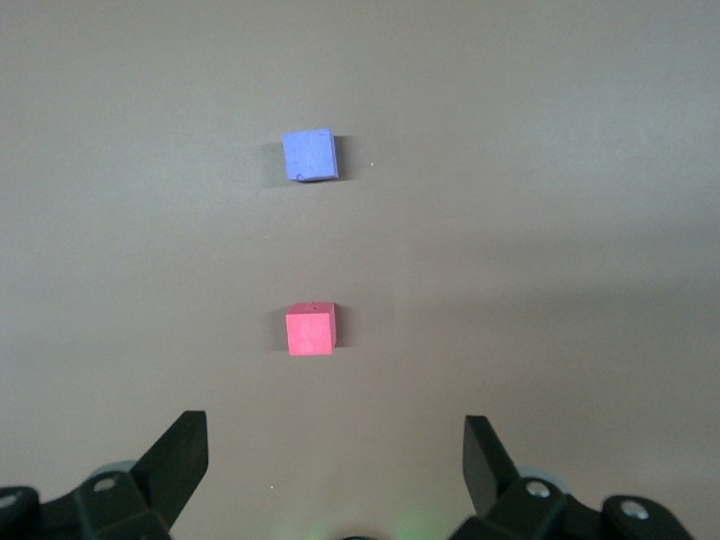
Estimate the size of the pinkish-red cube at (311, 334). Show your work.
Physical size ≈ 7.3 cm
Edge pixels: (311, 303), (311, 354)
Apparent size = 354 − 303 = 51 px
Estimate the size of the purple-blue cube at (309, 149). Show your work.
Physical size ≈ 6.3 cm
Edge pixels: (307, 130), (313, 180)
Apparent size = √((313 − 307)² + (180 − 130)²) = 50 px
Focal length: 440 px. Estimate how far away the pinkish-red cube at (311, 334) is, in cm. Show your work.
Distance = focal length × physical size / apparent size = 440 × 7.3 / 51 = 63.0 cm
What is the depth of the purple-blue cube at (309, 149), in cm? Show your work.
Distance = focal length × physical size / apparent size = 440 × 6.3 / 50 = 55.4 cm
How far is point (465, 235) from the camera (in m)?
0.62
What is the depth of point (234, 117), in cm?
60.8
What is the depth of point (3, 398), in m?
0.69
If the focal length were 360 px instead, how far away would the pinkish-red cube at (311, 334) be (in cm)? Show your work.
Distance = focal length × physical size / apparent size = 360 × 7.3 / 51 = 51.5 cm
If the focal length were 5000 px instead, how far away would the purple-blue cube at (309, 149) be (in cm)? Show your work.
Distance = focal length × physical size / apparent size = 5000 × 6.3 / 50 = 630.0 cm
